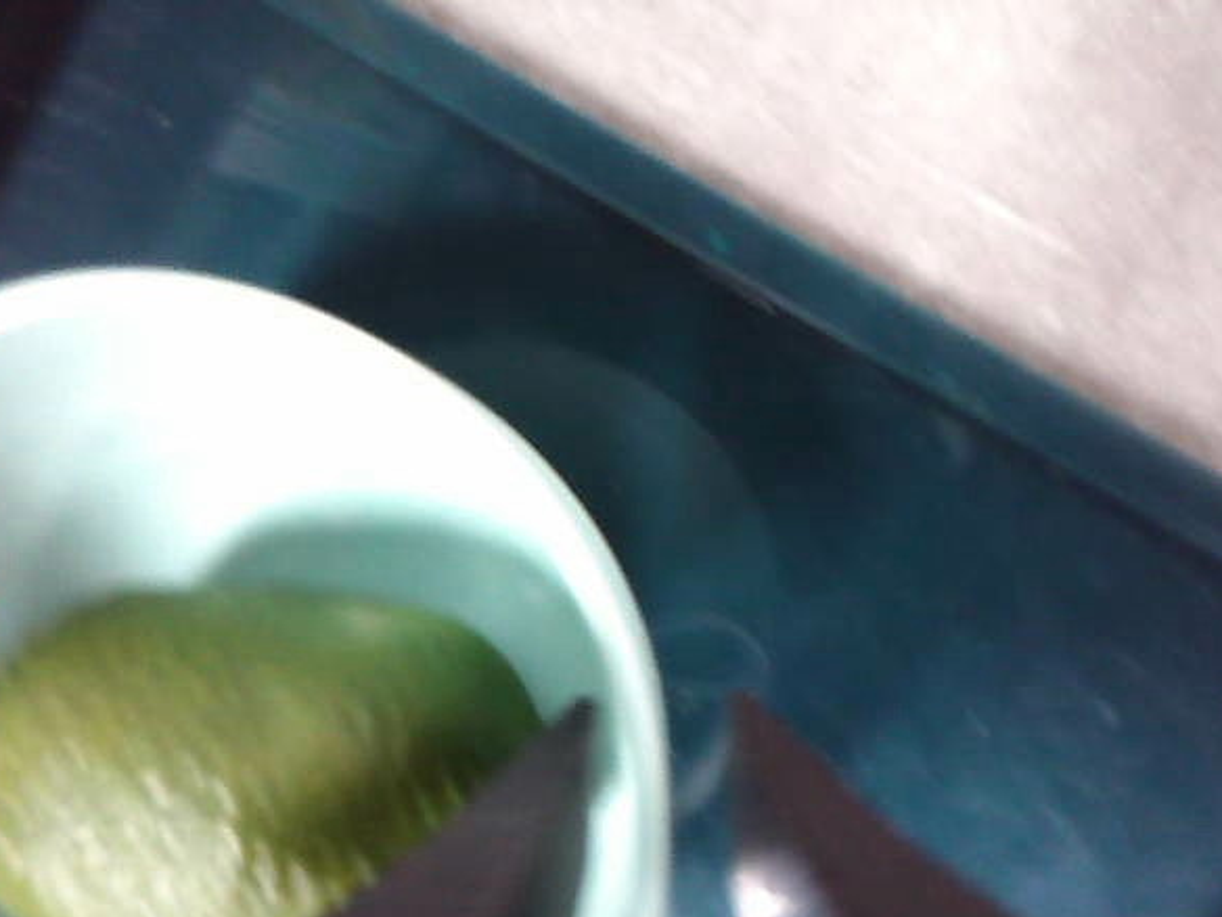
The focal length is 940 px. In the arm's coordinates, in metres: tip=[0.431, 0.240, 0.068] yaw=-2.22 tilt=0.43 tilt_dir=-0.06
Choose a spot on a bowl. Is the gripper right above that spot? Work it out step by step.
Bowl: at (185, 430)
Spot straight below the gripper: (666, 726)
Gap right in the image ≈ -0.063 m
Gap up in the image ≈ 0.038 m
Image right, in the arm's axes = (cos(yaw), sin(yaw)) = (cos(-2.22), sin(-2.22)) = (-0.605, -0.797)
Image up, in the arm's axes = (-sin(yaw), cos(yaw)) = (0.797, -0.605)
Move = gap right × image right + gap up × image up = -0.063 × (-0.605, -0.797) + 0.038 × (0.797, -0.605) = (0.068, 0.027) m
Goal = tip + move = (0.431, 0.240) + (0.068, 0.027) = (0.499, 0.267) m
Length of the move = √(0.068² + 0.027²) = 0.073 m
Lined up (within 0.02 m)? 0.073 ≥ 0.02, so no
